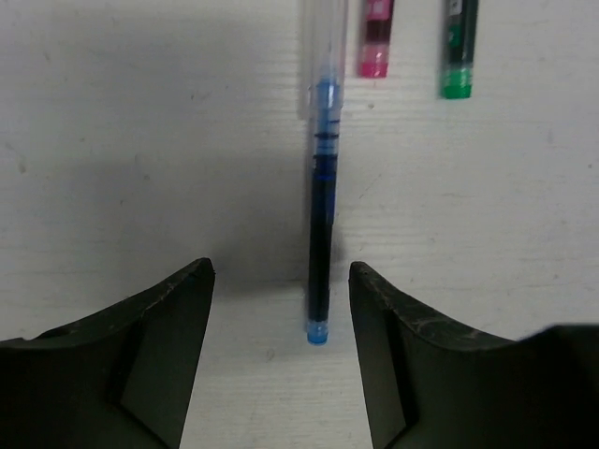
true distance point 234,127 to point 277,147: 1.8 cm
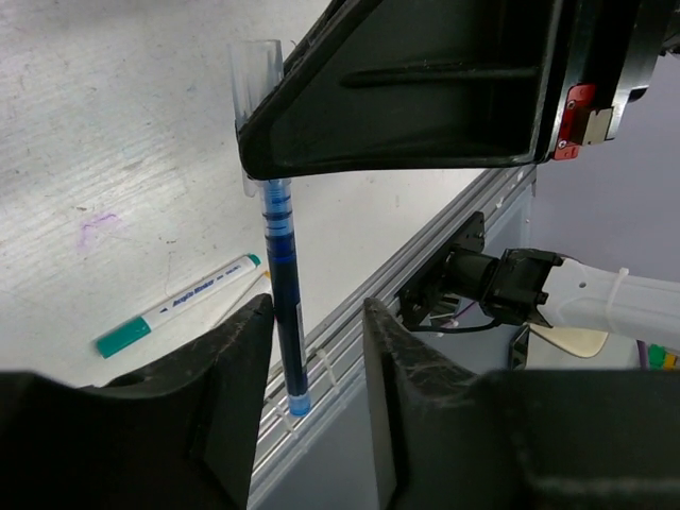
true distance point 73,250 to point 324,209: 20.0 cm
